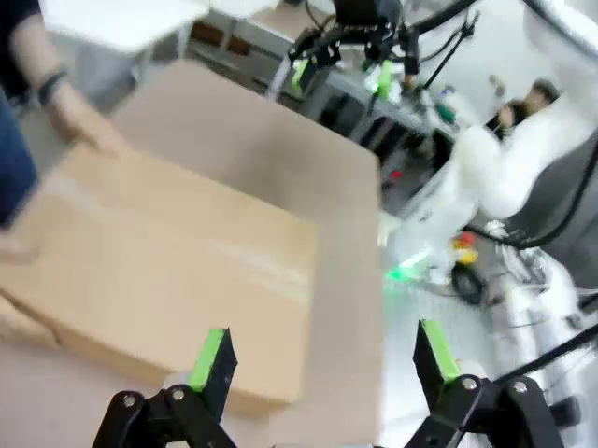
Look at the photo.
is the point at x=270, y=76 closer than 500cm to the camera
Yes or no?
Yes.

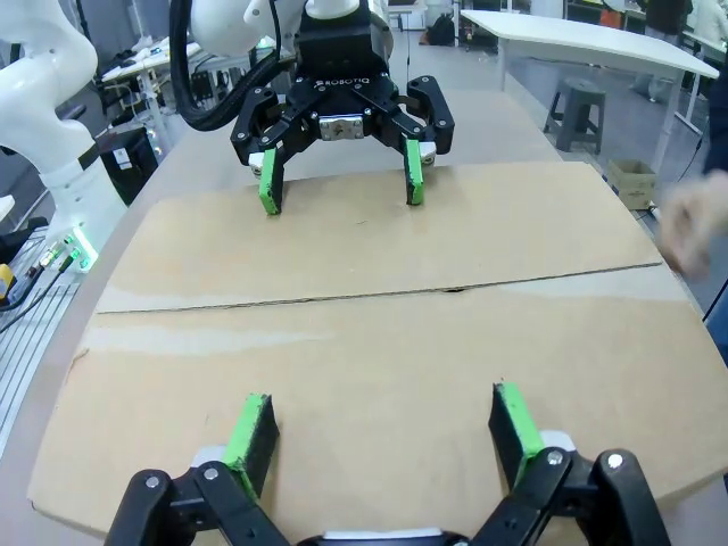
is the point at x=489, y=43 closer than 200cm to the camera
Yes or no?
No.

